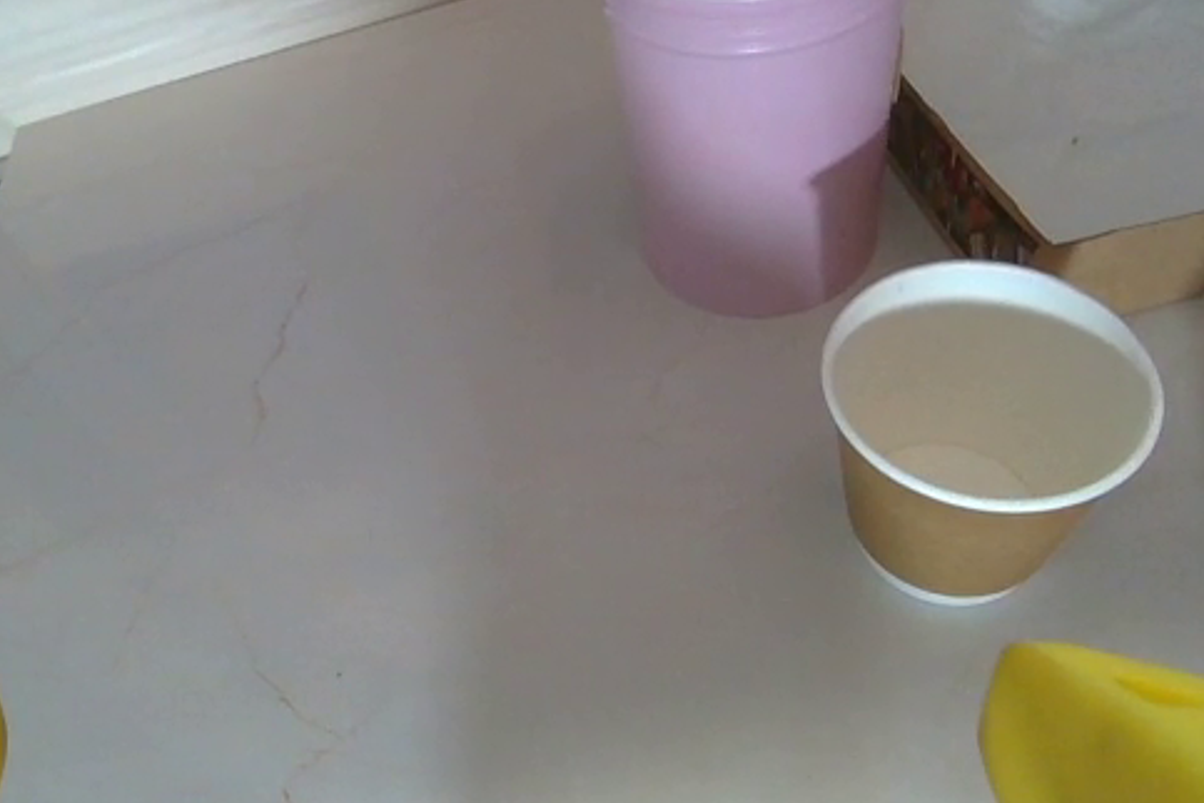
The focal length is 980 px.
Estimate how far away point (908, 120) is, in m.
0.425
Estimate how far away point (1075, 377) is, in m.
0.294
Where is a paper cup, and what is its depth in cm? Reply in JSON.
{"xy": [995, 402], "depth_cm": 33.4}
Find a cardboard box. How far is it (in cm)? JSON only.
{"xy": [1132, 270], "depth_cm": 36.5}
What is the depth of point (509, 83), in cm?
56.7
